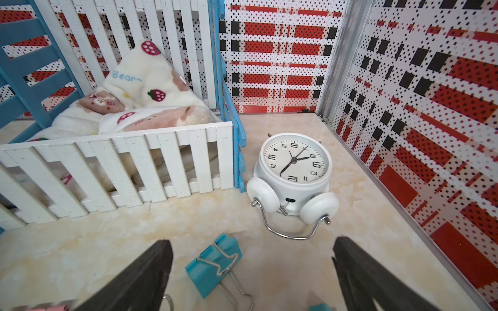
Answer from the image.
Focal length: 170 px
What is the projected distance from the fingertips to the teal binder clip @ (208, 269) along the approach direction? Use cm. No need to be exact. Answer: 4 cm.
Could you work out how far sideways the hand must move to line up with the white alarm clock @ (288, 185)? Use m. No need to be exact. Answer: Right 0.04 m.
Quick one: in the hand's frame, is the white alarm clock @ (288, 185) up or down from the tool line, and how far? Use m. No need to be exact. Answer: Down 0.04 m.
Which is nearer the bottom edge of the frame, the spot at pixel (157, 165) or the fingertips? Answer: The fingertips.
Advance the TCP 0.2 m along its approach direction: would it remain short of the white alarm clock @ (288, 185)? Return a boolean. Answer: False
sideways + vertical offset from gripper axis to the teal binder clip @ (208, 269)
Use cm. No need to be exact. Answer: Left 4 cm, then down 8 cm.
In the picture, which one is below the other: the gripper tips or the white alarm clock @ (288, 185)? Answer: The gripper tips.
